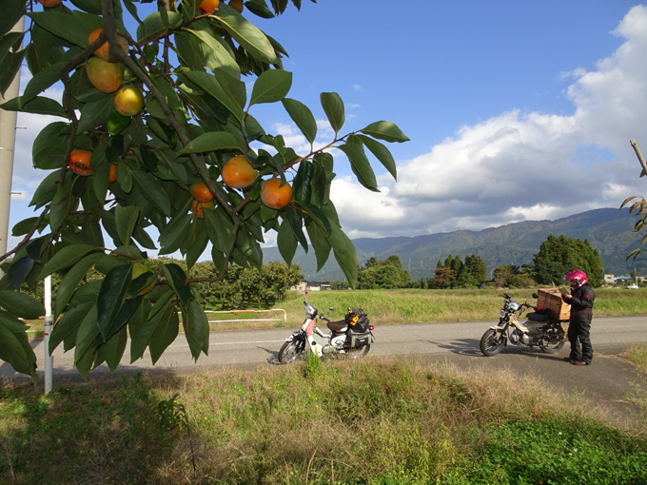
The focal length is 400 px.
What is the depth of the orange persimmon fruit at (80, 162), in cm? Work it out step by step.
Edges: (80, 149), (80, 175)
Actual size: about 6.9 cm
Apparent size = 175 - 149 = 26 px
Distance = focal length * actual size / apparent size = 400 * 6.9 / 26 = 106.2 cm
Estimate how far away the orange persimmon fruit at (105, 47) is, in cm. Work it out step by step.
Edges: (89, 43), (128, 43)
Actual size: about 8.5 cm
Apparent size = 128 - 89 = 39 px
Distance = focal length * actual size / apparent size = 400 * 8.5 / 39 = 87.2 cm
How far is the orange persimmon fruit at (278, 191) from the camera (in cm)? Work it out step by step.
Edges: (276, 177), (276, 209)
Actual size: about 6.8 cm
Apparent size = 209 - 177 = 32 px
Distance = focal length * actual size / apparent size = 400 * 6.8 / 32 = 85.0 cm
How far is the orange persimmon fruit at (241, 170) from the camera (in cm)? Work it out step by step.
Edges: (228, 160), (249, 186)
Actual size: about 7.3 cm
Apparent size = sqrt((249 - 228)^2 + (186 - 160)^2) = 33 px
Distance = focal length * actual size / apparent size = 400 * 7.3 / 33 = 88.5 cm
